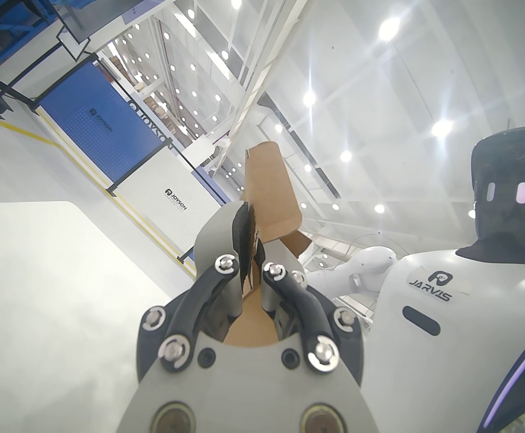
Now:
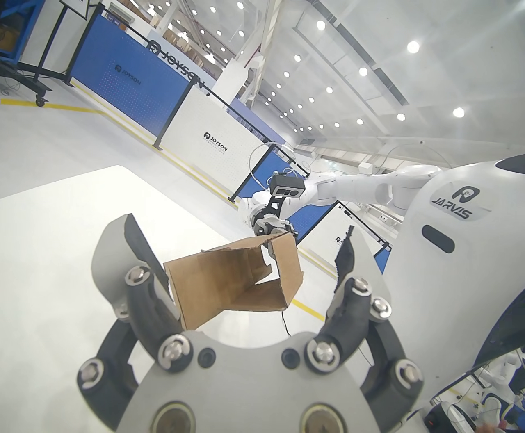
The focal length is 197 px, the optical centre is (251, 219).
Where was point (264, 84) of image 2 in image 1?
[227, 161]
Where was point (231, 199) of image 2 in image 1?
[180, 259]
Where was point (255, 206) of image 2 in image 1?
hidden
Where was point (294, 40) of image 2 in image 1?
[257, 134]
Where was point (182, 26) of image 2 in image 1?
[163, 98]
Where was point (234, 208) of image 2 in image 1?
[182, 269]
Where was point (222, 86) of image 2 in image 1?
[190, 153]
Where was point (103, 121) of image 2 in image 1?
[56, 155]
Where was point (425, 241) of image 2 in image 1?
[407, 323]
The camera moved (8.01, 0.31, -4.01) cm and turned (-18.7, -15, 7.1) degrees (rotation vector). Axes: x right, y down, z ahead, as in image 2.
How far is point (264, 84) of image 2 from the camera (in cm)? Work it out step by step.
Match in image 1: (227, 161)
Lens distortion: small
Corrected for the turn = (227, 161) rotated by (18.7, 15, -7.1) degrees = (267, 82)
Disparity in x = 267 - 264 = 3 px, too small to triangulate
Depth by eye: about 669.4 cm
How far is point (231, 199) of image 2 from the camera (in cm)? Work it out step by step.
Match in image 1: (180, 259)
Lens distortion: small
Corrected for the turn = (180, 259) rotated by (18.7, 15, -7.1) degrees = (237, 198)
Disparity in x = 237 - 231 = 6 px, too small to triangulate
Depth by eye: about 324.4 cm
